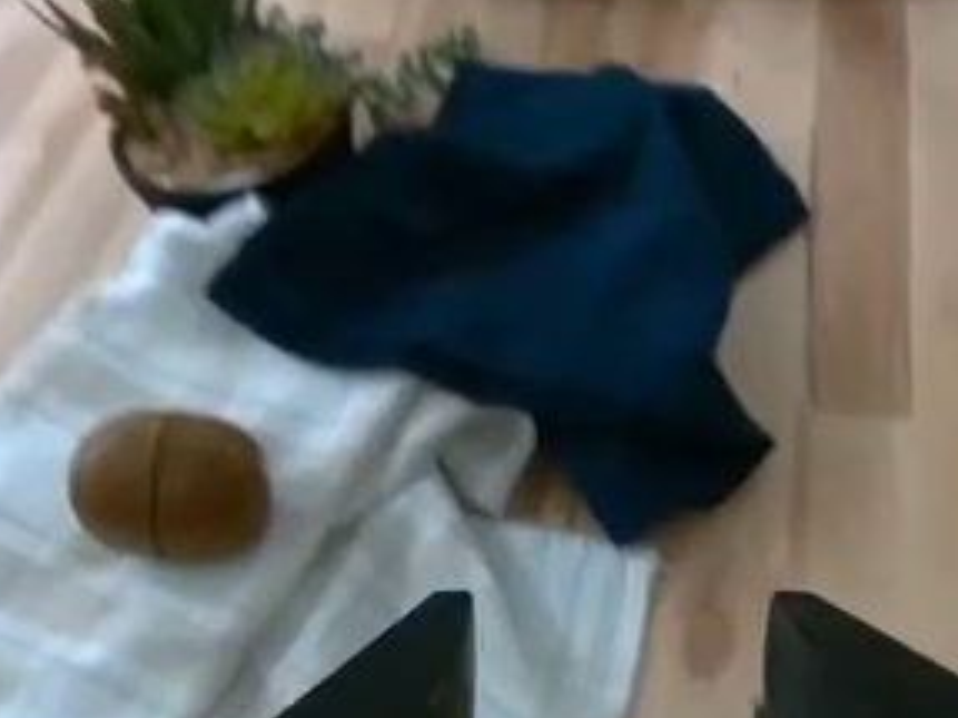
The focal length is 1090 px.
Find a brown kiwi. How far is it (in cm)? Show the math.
Location: (168, 479)
Endpoints: (71, 485), (268, 485)
Apparent size = 268 - 71 = 197 px
True size ~ 6.5 cm
Distance from the camera = focal length * true size / apparent size = 1090 * 6.5 / 197 = 36.0 cm
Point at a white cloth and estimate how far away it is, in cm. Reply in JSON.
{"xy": [11, 672], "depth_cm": 35.5}
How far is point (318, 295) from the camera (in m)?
0.417
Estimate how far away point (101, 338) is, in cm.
42.4
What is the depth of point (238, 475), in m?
0.367
